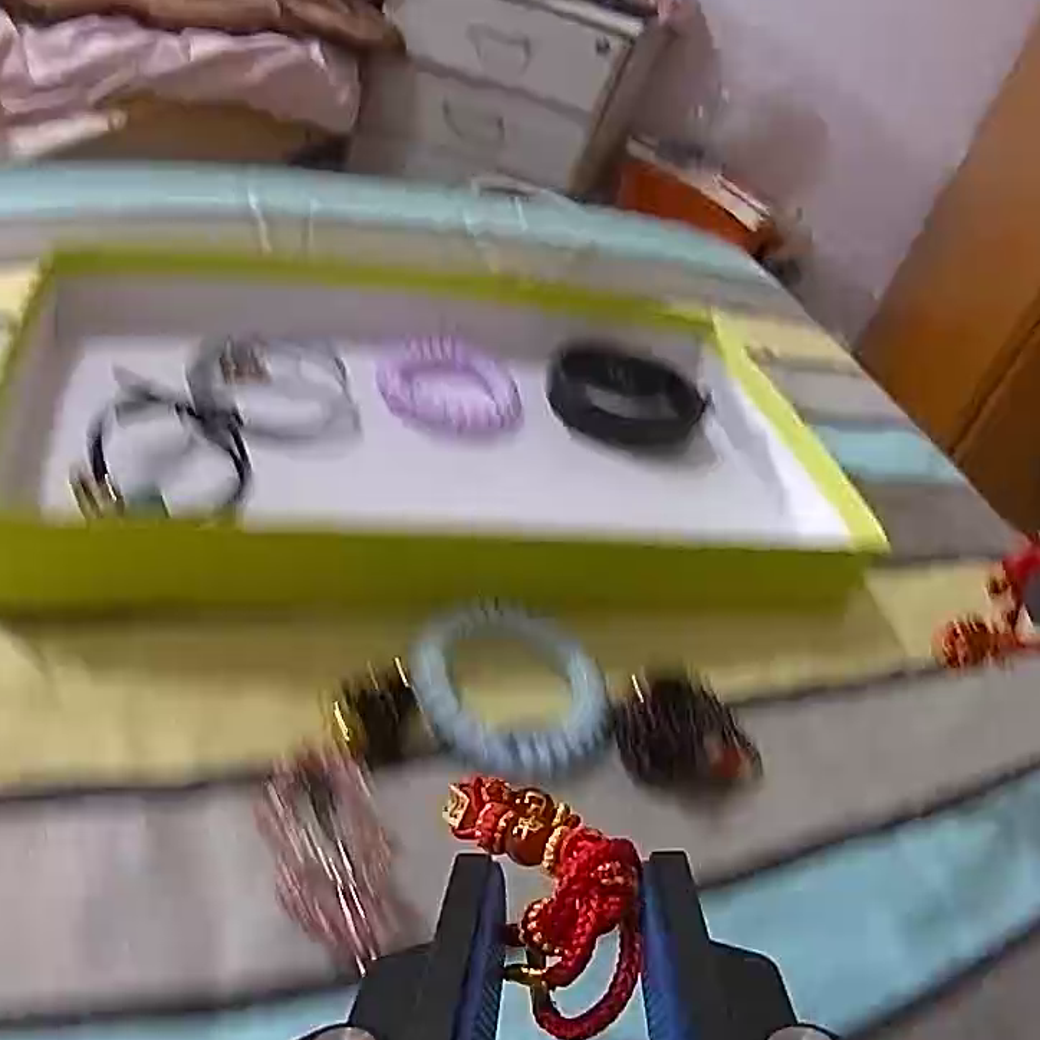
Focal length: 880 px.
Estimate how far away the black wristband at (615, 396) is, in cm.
34.0
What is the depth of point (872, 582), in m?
0.333
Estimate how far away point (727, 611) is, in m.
0.288
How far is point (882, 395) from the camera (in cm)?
47.2
